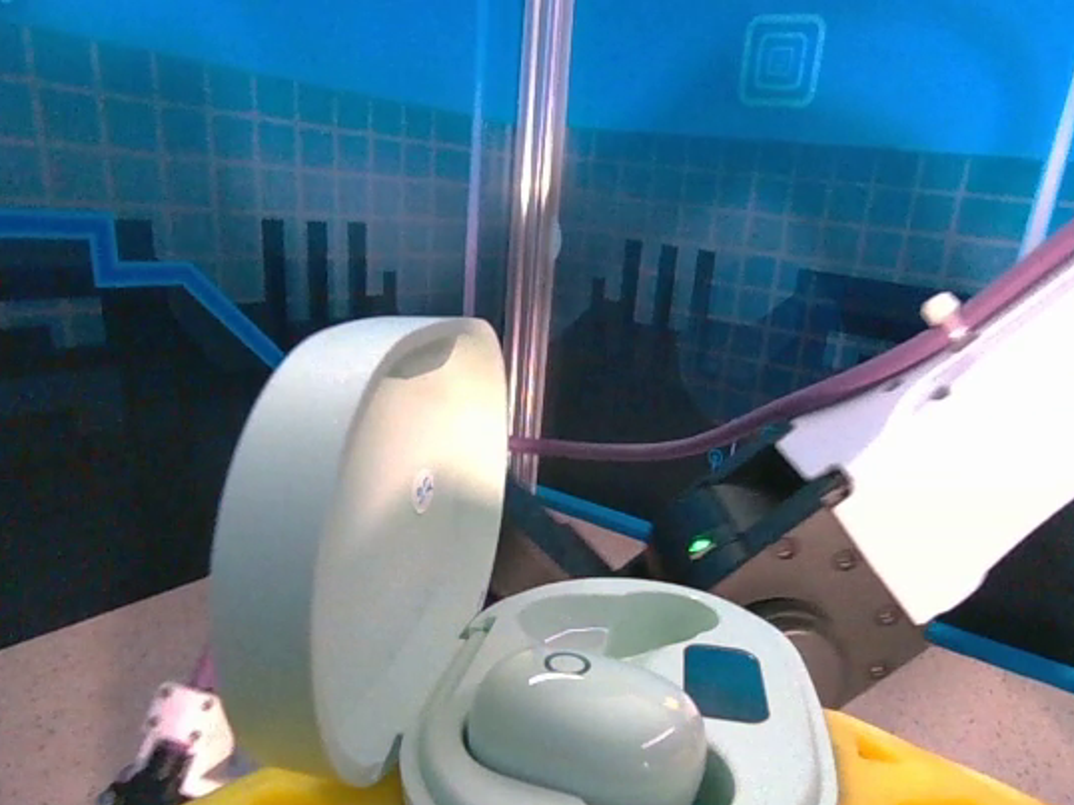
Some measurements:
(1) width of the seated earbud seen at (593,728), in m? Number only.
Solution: 0.012
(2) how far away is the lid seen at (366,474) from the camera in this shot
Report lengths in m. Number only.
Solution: 0.072
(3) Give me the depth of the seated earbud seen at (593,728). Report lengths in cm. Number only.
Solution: 6.2
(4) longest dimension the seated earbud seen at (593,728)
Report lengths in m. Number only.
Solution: 0.020
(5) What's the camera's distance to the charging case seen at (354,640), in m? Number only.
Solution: 0.068
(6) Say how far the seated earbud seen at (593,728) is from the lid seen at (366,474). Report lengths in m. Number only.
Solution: 0.031
